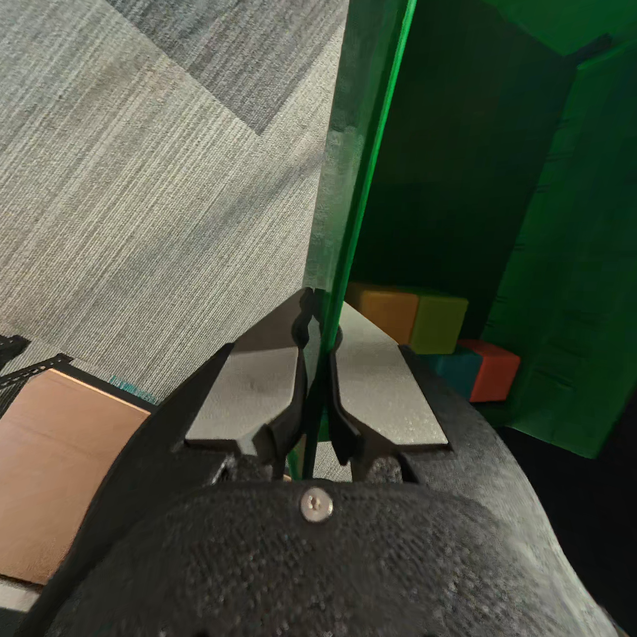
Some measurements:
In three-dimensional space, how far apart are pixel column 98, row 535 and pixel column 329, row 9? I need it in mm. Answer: 1351
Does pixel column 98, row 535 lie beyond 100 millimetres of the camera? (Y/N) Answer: N
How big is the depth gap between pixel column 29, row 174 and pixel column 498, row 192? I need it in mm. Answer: 552
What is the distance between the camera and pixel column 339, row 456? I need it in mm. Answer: 82
